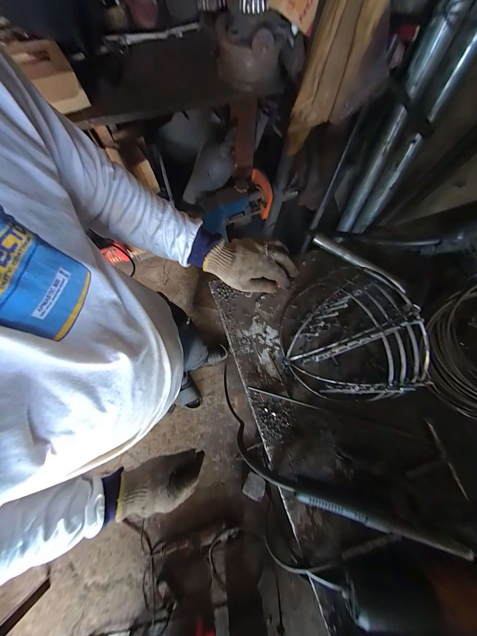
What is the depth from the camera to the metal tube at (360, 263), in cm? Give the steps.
Edge pixels: (312, 237), (404, 288)
Actual size across the view ≈ 21.4 cm
Size in pixels = √((404 - 312)² + (288 - 237)²) = 105 px
Focal length ≈ 210 px
Distance = focal length · actual size / size in pixels = 210 · 21.4 / 105 = 42.8 cm
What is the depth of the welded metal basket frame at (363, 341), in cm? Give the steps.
Edge pixels: (279, 334), (427, 335)
Actual size across the view ≈ 24.5 cm
Size in pixels = √((427 - 279)² + (335 - 334)²) = 148 px
Distance = focal length · actual size / size in pixels = 210 · 24.5 / 148 = 34.8 cm
